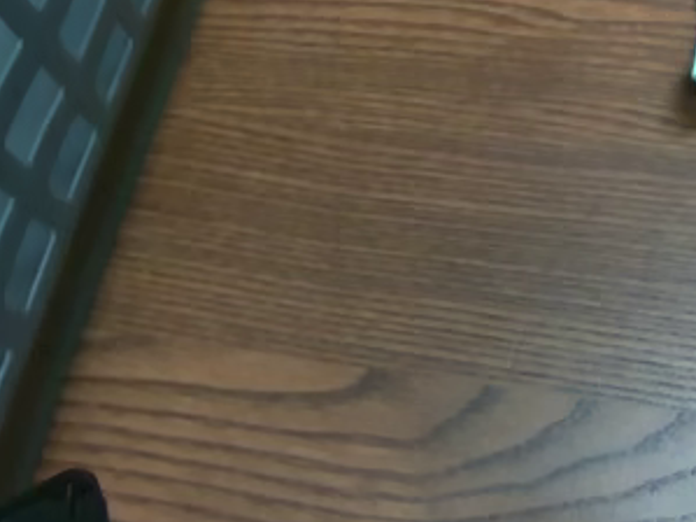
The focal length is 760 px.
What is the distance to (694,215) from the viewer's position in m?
0.242

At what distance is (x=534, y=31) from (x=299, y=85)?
95 millimetres

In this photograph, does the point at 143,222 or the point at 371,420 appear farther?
the point at 143,222

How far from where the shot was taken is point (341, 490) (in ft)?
0.791

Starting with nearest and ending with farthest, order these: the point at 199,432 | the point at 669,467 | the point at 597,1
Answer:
the point at 669,467 < the point at 199,432 < the point at 597,1

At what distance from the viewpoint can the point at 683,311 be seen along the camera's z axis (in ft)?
0.760

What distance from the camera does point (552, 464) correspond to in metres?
0.226

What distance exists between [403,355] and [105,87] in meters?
0.129

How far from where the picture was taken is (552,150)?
267mm

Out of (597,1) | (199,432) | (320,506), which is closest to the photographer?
(320,506)

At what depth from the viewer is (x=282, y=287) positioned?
0.899 feet

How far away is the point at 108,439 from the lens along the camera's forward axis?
0.270m

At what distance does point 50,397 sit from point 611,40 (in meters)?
0.236

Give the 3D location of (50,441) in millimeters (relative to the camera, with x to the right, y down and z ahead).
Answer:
(-97, 60, 275)

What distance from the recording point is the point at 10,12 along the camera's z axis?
212 mm

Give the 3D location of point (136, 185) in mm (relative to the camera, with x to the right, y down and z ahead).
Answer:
(-79, -29, 308)

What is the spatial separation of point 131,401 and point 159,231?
0.207 feet

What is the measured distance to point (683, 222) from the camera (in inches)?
9.55

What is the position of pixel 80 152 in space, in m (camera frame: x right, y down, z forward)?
(-0.081, -0.033, 0.251)

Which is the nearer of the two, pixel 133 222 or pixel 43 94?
pixel 43 94

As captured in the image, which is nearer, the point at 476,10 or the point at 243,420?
the point at 243,420

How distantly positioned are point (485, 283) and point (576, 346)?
0.038 metres

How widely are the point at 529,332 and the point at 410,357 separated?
40 mm
